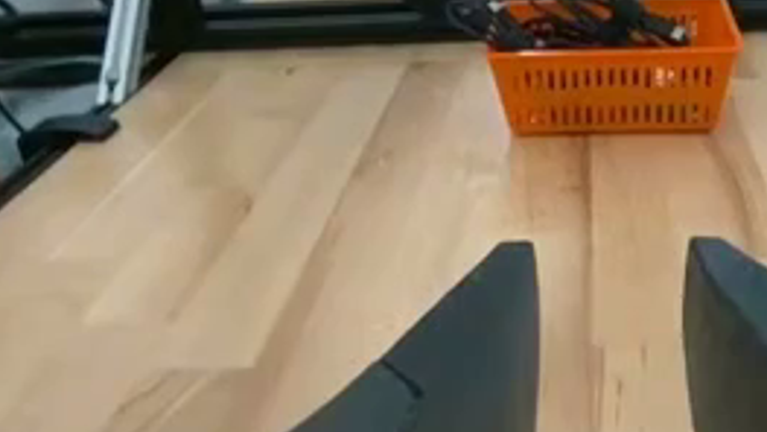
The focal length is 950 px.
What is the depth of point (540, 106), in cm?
56.7
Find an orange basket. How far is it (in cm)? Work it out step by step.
Location: (575, 91)
Endpoints: (495, 73), (736, 60)
Size in pixels = sqrt((736 - 495)^2 + (73 - 60)^2) = 241 px
Physical size: about 14.0 cm
Depth = focal length * physical size / size in pixels = 950 * 14.0 / 241 = 55.2 cm
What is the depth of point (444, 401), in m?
0.067
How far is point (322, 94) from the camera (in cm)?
66.6
